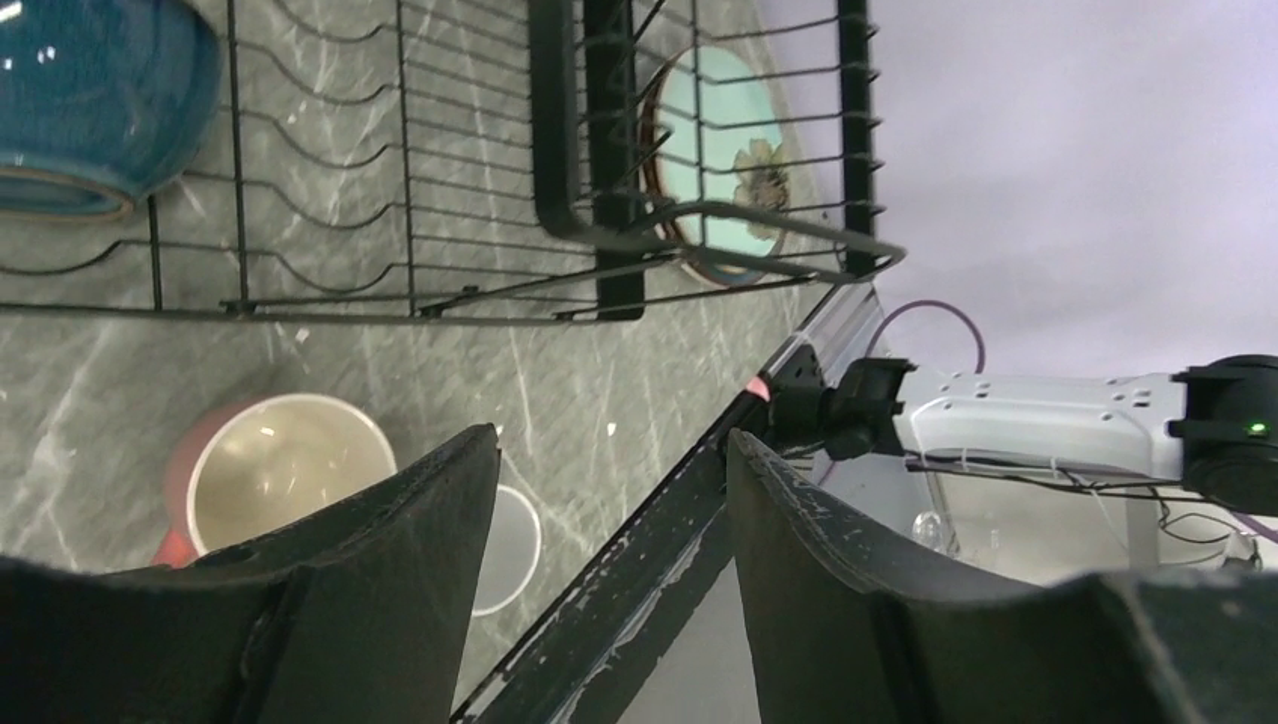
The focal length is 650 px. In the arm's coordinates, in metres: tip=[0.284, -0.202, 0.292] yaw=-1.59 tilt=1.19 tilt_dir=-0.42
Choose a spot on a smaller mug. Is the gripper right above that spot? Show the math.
Smaller mug: at (281, 453)
Going straight down, the gripper lands at: (263, 443)
Offset right in the picture: about 0.009 m
Offset up in the picture: about -0.005 m
Picture right, in the arm's axes = (cos(yaw), sin(yaw)) = (cos(-1.59), sin(-1.59)) = (-0.019, -1.000)
Picture up, in the arm's axes = (-sin(yaw), cos(yaw)) = (1.000, -0.019)
Move = offset right * picture right + offset up * picture up = 0.009 * (-0.019, -1.000) + (-0.005) * (1.000, -0.019) = (-0.005, -0.009) m
Target = tip + move = (0.284, -0.202) + (-0.005, -0.009) = (0.279, -0.211) m
Length of the move = sqrt((-0.005)^2 + (-0.009)^2) = 0.010 m
Lined up (within 0.02 m)? 0.010 < 0.02, so yes
